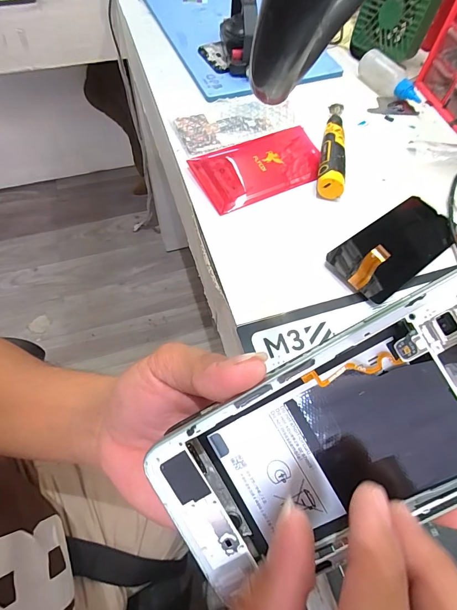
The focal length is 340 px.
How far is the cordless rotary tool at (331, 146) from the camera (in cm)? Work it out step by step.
Opposite edges: (337, 103), (329, 200)
Real size across the view ≈ 11.9 cm
Size in the image = √((337 − 329)² + (200 − 103)²) = 97 px
Distance = focal length × real size ÷ size in the image = 340 × 11.9 ÷ 97 = 41.7 cm
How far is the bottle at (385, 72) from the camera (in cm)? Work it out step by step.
Opposite edges: (362, 56), (420, 102)
Real size across the view ≈ 10.6 cm
Size in the image = √((420 − 362)² + (102 − 56)²) = 74 px
Distance = focal length × real size ÷ size in the image = 340 × 10.6 ÷ 74 = 48.7 cm
